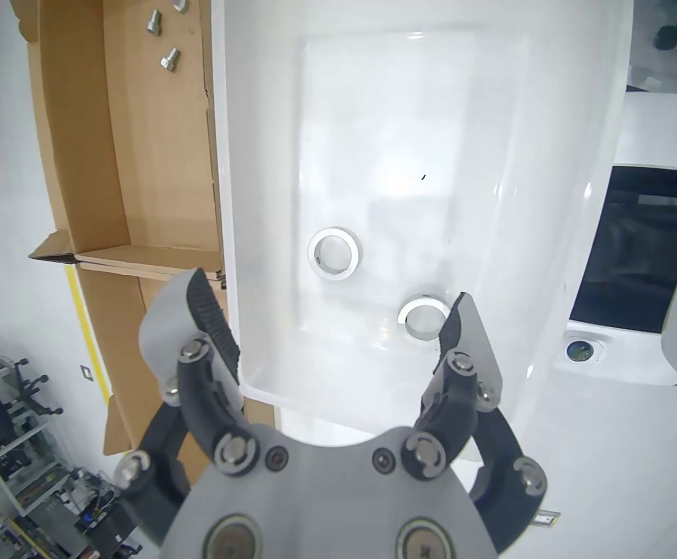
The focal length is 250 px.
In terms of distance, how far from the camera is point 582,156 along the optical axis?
0.560ft

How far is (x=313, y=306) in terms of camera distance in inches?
10.76

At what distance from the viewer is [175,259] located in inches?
10.15

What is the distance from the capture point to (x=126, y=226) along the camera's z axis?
323 mm

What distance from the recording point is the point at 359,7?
18.2cm

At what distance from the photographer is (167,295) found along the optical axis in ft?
0.295

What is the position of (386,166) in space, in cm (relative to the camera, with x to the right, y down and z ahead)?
(4.8, -10.0, 21.3)

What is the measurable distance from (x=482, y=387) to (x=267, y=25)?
0.302m

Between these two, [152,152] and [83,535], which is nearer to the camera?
[152,152]

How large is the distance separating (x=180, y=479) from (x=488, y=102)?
27.2cm

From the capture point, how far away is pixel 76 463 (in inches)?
102.11

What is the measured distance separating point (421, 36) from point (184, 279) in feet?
0.779

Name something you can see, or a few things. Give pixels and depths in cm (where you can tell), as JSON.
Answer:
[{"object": "smaller ring", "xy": [423, 317]}, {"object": "white table", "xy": [401, 105], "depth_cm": 19.6}, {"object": "larger ring", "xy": [334, 252]}]

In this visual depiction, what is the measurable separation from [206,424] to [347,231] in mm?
201

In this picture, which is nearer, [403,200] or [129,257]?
[403,200]

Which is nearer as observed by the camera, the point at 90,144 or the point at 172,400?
the point at 172,400

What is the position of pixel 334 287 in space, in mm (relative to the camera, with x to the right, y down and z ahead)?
(4, 4, 260)

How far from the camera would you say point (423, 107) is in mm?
193
